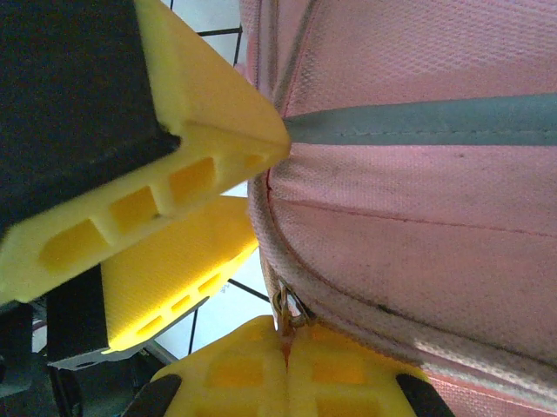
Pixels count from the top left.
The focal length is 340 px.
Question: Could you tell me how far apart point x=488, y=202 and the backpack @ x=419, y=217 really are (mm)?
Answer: 15 millimetres

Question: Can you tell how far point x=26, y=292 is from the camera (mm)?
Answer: 54 millimetres

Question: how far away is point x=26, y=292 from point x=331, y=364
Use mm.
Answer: 56 millimetres

